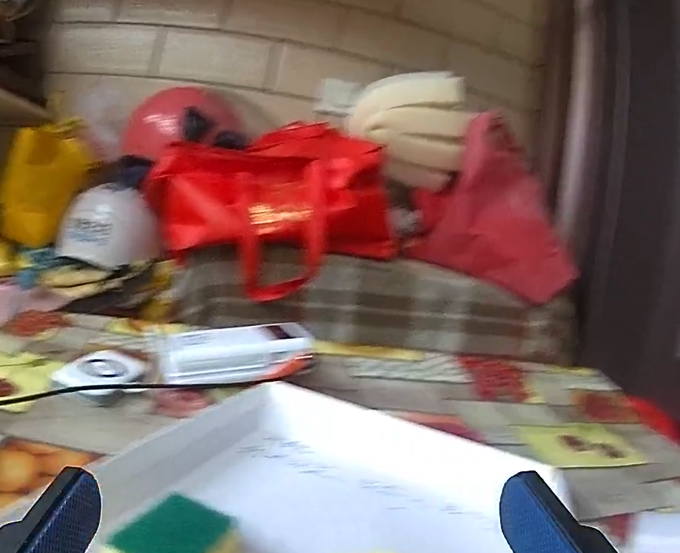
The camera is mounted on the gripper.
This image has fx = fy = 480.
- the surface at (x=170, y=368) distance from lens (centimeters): 44
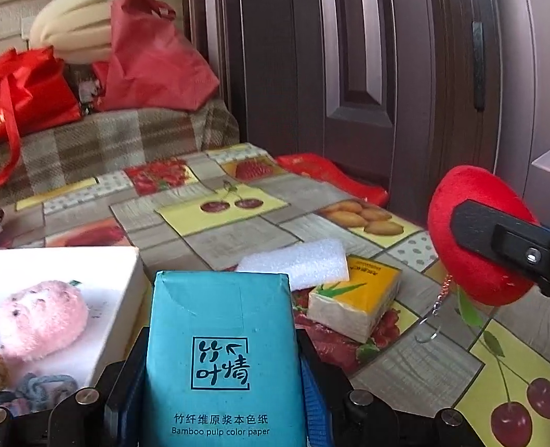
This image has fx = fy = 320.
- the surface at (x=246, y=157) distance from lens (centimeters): 61
